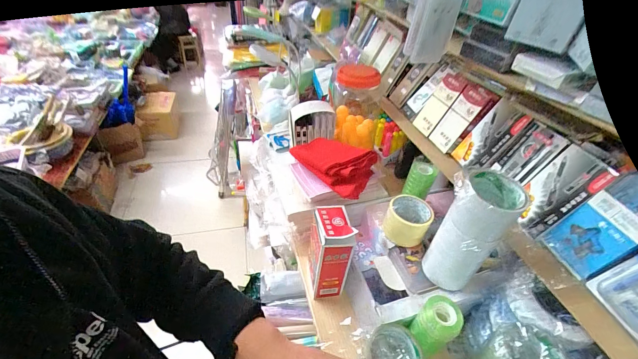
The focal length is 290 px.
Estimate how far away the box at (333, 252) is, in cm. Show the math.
Endpoints: (334, 205), (331, 297)
Actual span ≈ 18.3 cm
Span in pixels = √((334 − 331)² + (297 − 205)²) = 92 px
Distance = focal length × actual span / span in pixels = 290 × 18.3 / 92 = 57.7 cm
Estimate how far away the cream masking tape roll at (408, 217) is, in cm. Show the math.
Endpoints: (419, 198), (394, 244)
Actual span ≈ 11.3 cm
Span in pixels = √((419 − 394)² + (244 − 198)²) = 52 px
Distance = focal length × actual span / span in pixels = 290 × 11.3 / 52 = 63.0 cm
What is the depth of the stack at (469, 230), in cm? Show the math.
Endpoints: (510, 178), (428, 280)
Actual span ≈ 22.6 cm
Span in pixels = √((510 − 428)² + (280 − 178)²) = 131 px
Distance = focal length × actual span / span in pixels = 290 × 22.6 / 131 = 50.0 cm
